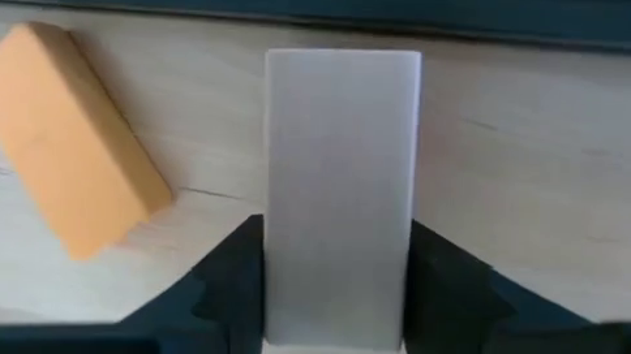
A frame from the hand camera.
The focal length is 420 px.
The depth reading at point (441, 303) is 75 millimetres.
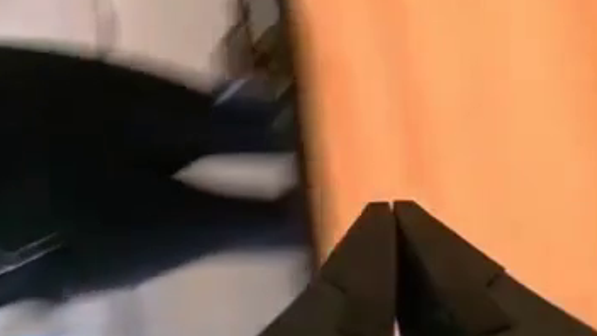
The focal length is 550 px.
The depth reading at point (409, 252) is 88 millimetres.
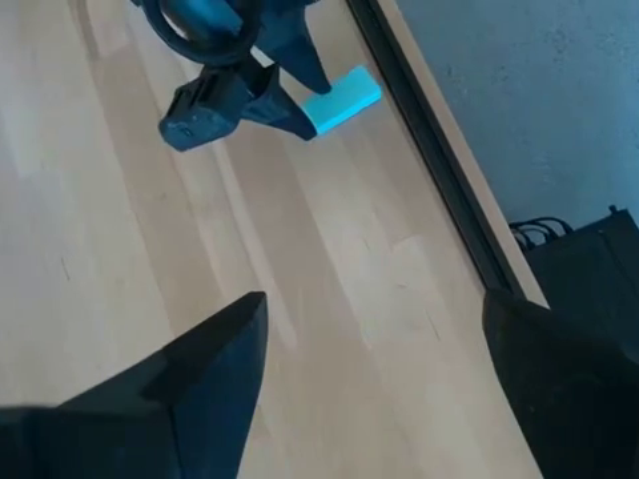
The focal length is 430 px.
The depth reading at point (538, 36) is 1065 millimetres.
